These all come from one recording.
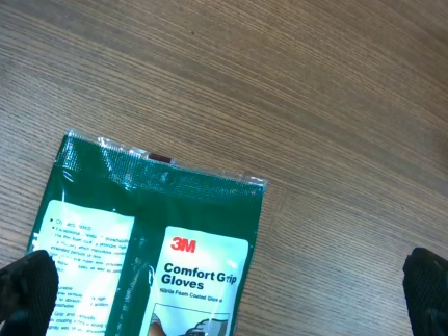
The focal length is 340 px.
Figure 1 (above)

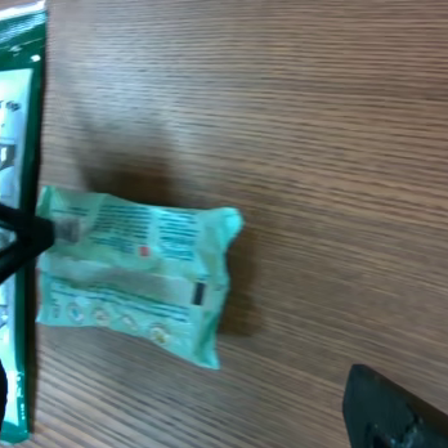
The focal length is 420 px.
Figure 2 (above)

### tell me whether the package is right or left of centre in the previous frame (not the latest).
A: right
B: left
B

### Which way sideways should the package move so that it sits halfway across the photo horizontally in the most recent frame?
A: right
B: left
A

